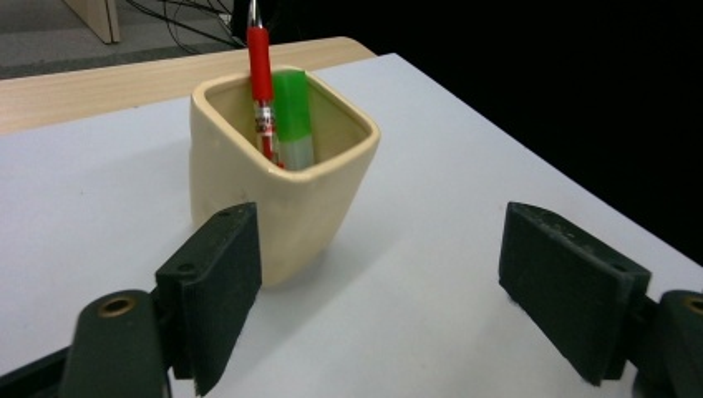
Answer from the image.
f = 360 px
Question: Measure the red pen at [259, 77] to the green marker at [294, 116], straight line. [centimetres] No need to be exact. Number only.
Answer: 3

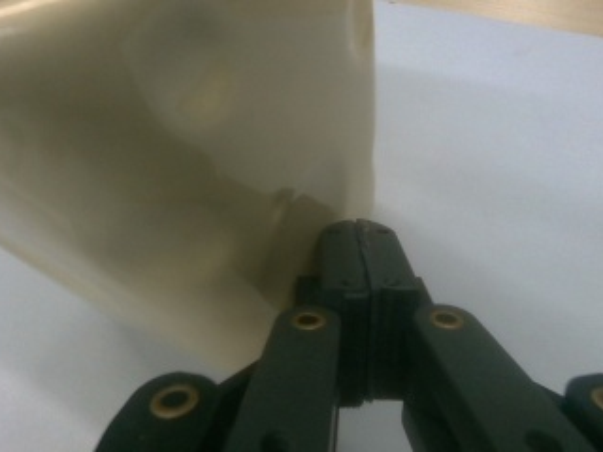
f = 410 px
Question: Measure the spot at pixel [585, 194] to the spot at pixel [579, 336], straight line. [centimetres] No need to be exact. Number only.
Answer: 6

